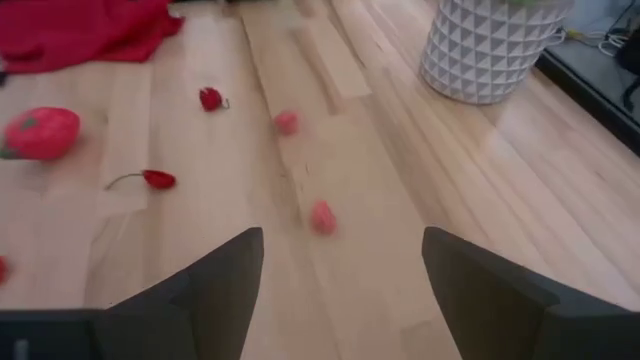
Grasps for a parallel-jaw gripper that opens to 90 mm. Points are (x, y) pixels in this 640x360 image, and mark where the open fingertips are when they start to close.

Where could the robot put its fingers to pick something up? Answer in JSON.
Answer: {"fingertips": [[306, 231], [338, 208]]}

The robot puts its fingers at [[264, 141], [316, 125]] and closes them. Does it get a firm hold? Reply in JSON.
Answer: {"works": false, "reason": "slips"}

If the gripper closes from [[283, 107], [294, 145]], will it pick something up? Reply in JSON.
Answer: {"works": true}

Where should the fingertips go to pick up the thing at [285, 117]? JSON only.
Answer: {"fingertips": [[260, 132], [312, 118]]}

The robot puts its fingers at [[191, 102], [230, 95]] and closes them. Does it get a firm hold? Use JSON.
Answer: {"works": true}

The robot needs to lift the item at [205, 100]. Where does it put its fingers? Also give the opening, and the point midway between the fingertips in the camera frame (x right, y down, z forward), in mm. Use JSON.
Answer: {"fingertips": [[194, 94], [226, 112]], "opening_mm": 55, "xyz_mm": [-129, -94, 388]}

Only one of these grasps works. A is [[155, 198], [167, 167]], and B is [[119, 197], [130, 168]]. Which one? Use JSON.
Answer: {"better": "A", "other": "misses"}

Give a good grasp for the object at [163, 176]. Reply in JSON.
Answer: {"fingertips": [[154, 197], [163, 169]]}

